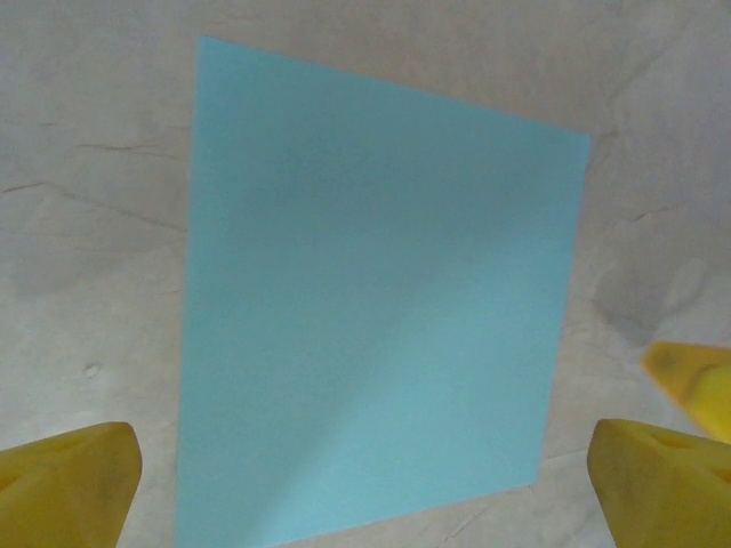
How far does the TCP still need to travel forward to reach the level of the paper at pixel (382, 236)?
Approximately 10.9 centimetres.

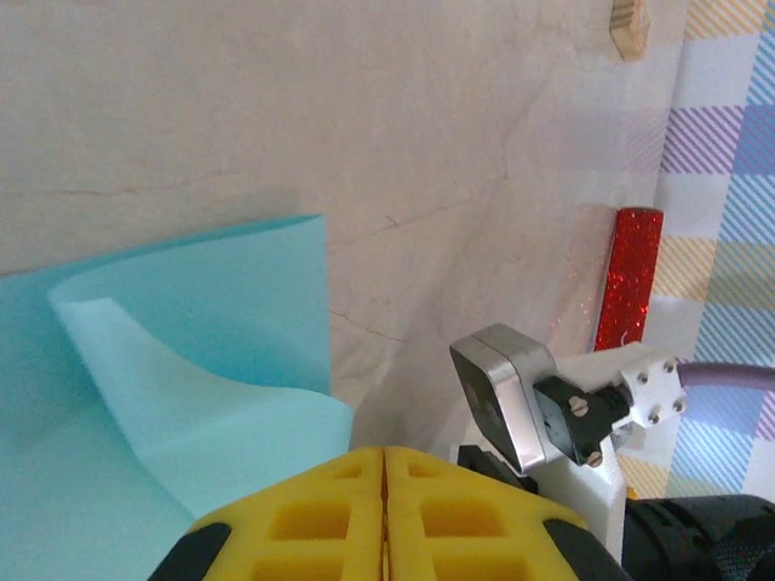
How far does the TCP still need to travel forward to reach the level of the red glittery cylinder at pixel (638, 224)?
Approximately 35.5 centimetres.

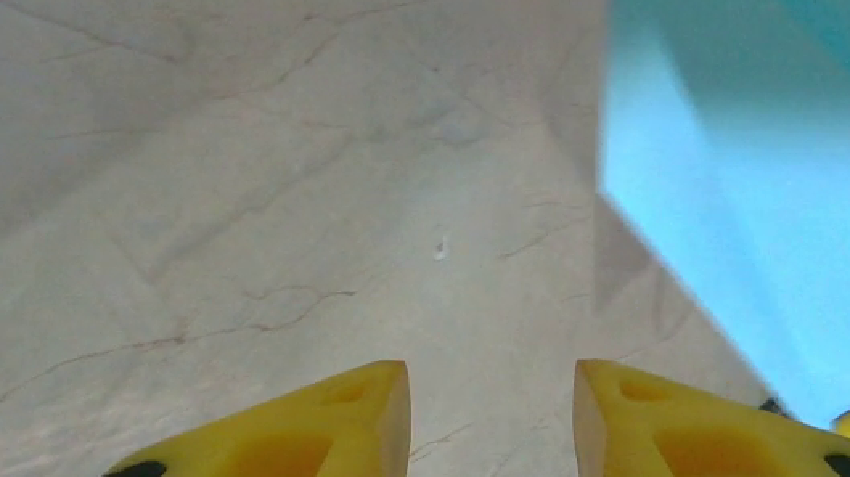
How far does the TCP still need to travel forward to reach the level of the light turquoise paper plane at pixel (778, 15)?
Approximately 9.2 centimetres.

